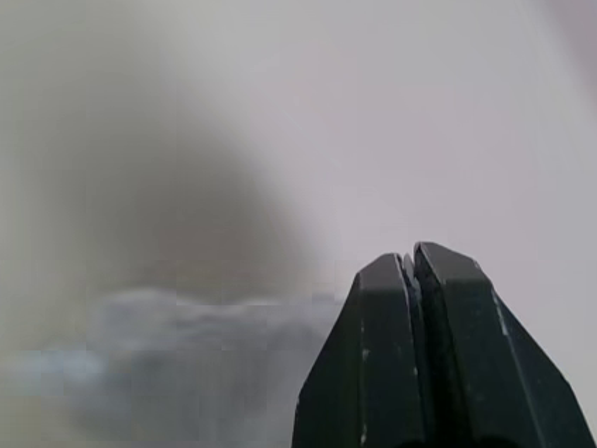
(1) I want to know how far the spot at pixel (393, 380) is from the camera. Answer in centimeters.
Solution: 6.1 centimeters
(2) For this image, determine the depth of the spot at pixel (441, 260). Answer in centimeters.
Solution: 8.1 centimeters
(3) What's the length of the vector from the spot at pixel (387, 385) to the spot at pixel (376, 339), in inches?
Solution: 0.3 inches
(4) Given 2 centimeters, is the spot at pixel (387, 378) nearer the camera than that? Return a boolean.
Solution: False
